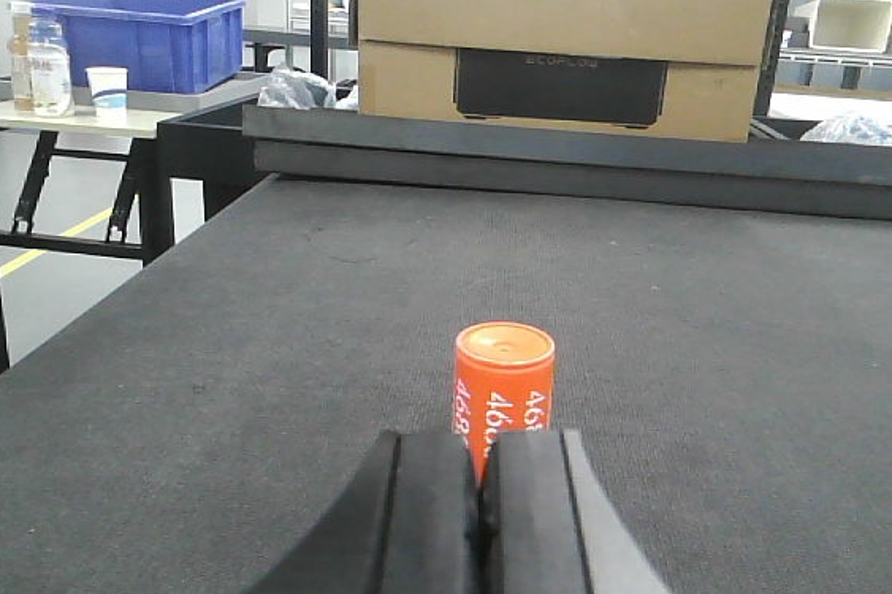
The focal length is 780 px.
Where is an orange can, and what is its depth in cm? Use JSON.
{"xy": [506, 392], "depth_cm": 33.6}
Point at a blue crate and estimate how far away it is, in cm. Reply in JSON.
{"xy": [135, 37], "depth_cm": 142.9}
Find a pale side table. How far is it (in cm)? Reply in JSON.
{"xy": [78, 119], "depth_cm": 134.7}
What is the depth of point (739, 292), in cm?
65.6
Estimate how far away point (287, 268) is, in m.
0.654
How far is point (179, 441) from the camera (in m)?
0.408
